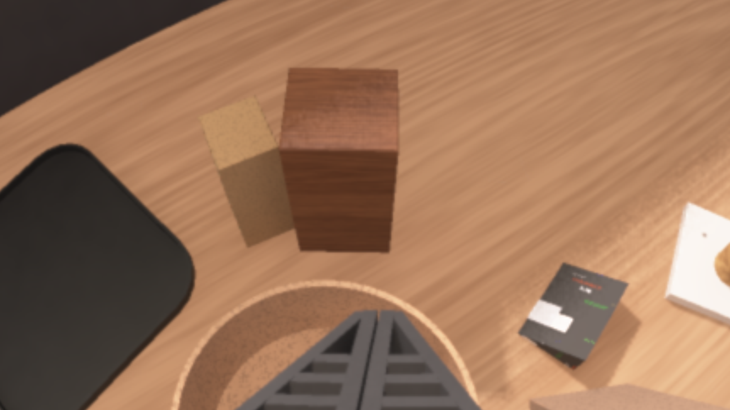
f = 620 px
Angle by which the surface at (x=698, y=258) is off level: 0 deg
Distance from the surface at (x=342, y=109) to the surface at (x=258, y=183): 7.8 cm
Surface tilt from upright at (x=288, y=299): 2 deg
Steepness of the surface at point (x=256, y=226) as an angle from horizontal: 90 deg
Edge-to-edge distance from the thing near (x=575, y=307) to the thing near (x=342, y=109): 10.6 cm
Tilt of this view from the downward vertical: 29 deg
